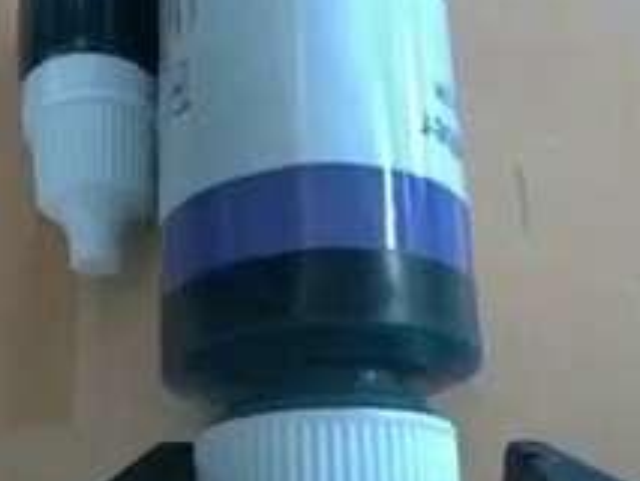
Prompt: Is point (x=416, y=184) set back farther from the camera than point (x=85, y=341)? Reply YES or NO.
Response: NO.

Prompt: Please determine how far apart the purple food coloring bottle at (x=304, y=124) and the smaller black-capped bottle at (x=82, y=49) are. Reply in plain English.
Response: 35 millimeters or so.

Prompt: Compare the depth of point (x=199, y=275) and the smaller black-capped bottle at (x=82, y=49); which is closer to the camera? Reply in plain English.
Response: That would be point (x=199, y=275).

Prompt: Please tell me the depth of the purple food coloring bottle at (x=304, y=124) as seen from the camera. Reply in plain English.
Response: 99 millimeters.

